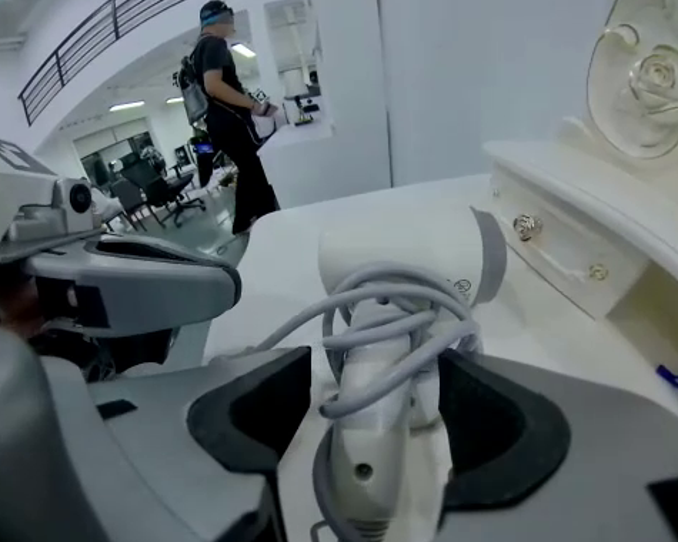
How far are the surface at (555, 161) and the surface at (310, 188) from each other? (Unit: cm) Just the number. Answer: 99.1
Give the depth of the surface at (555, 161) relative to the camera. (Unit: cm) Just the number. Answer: 12.0
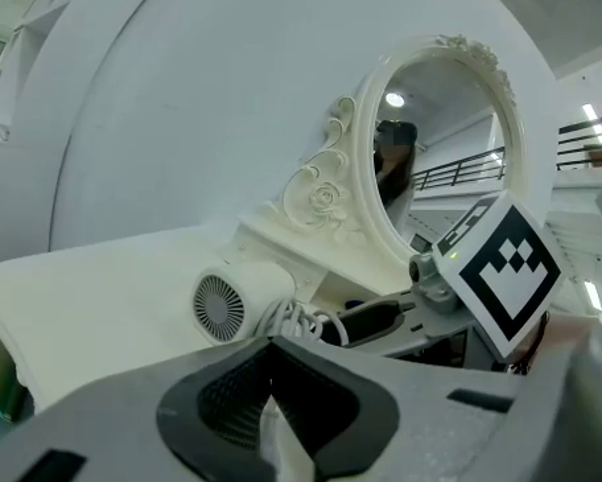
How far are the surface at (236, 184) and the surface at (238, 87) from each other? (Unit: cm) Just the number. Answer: 25.0
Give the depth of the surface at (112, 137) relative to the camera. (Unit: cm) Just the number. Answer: 40.7
